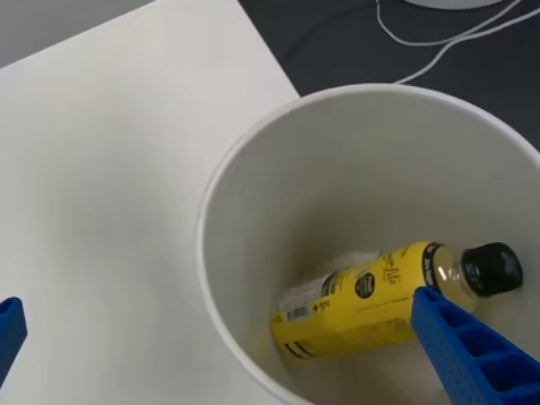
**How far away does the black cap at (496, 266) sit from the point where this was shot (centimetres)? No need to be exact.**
32 cm

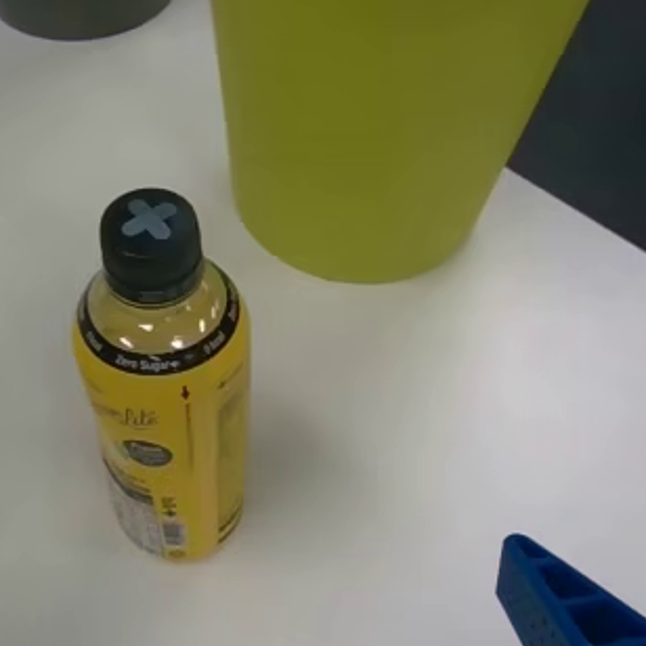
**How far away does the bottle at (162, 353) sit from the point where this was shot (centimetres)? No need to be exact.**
26 cm

